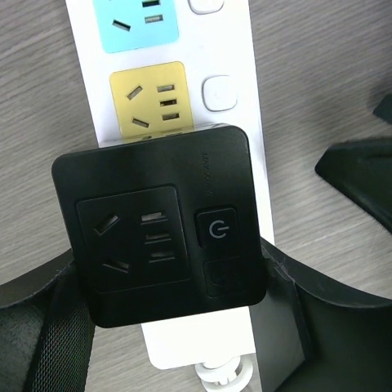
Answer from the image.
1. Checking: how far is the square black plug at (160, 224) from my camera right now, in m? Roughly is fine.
About 0.10 meters.
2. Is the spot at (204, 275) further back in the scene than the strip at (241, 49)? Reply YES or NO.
NO.
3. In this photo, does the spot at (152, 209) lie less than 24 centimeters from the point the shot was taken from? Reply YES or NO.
YES.
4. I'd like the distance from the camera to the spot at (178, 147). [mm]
About 93 millimeters.
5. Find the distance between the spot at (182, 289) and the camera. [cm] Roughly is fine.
About 10 centimeters.
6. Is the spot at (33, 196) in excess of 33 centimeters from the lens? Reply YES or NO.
NO.
